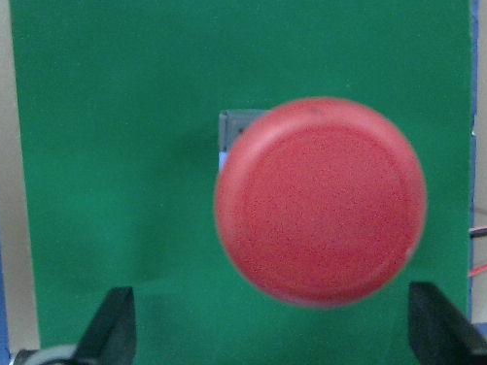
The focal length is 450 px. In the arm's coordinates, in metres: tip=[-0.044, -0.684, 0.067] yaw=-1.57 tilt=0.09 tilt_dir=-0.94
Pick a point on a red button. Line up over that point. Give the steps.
Red button: at (321, 185)
Where the gripper would land: (268, 294)
Offset right in the image ≈ 0.012 m
Offset up in the image ≈ 0.044 m
Image right, in the arm's axes = (cos(yaw), sin(yaw)) = (cos(-1.57), sin(-1.57)) = (0.001, -1.000)
Image up, in the arm's axes = (-sin(yaw), cos(yaw)) = (1.000, 0.001)
Move = offset right × image right + offset up × image up = 0.012 × (0.001, -1.000) + 0.044 × (1.000, 0.001) = (0.044, -0.012) m
New position = tip + move = (-0.044, -0.684) + (0.044, -0.012) = (0.000, -0.696) m
Length of the move = √(0.044² + (-0.012)²) = 0.046 m
Already lined up (within 0.02 m)? 0.046 ≥ 0.02, so no
